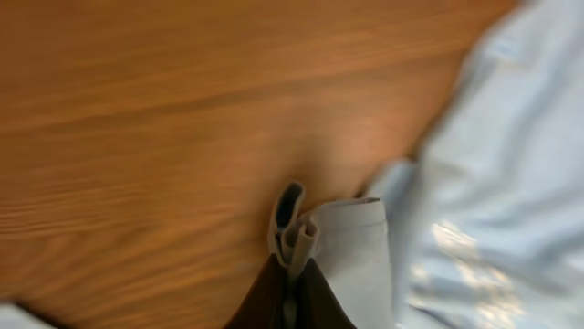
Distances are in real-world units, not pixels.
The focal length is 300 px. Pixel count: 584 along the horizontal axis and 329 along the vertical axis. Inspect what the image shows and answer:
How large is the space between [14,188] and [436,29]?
0.351 metres

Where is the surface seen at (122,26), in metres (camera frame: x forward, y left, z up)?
(0.234, 0.136, 0.111)

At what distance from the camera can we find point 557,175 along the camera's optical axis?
0.672 feet

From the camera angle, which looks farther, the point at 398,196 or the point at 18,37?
the point at 18,37

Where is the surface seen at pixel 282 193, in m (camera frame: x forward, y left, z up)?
(0.219, 0.008, -0.021)

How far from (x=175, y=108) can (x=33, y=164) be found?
0.415ft

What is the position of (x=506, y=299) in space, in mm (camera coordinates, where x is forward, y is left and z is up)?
(201, -146, -92)

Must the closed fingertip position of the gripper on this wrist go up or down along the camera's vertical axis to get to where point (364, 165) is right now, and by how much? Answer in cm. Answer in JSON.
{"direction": "up", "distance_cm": 3.3}

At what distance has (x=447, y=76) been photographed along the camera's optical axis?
0.700ft

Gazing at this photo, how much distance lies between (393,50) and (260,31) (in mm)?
101

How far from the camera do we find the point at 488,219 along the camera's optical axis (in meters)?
0.206

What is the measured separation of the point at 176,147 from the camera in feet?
0.746

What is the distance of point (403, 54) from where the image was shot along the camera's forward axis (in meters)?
0.216

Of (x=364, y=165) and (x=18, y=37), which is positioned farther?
(x=18, y=37)

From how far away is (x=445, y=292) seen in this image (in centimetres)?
20.8

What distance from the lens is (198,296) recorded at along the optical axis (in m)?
0.222

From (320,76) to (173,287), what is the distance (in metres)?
0.194

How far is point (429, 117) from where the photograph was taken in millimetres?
213

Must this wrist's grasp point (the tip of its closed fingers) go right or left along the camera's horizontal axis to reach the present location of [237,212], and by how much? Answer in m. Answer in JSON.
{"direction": "left", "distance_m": 0.041}

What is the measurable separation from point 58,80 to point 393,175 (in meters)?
0.273

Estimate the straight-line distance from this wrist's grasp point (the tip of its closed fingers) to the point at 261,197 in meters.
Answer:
0.128

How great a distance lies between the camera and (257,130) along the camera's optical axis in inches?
8.78

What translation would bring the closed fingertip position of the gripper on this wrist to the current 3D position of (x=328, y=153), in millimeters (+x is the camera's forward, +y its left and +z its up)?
(123, -27, 43)

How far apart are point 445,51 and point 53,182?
1.044 ft
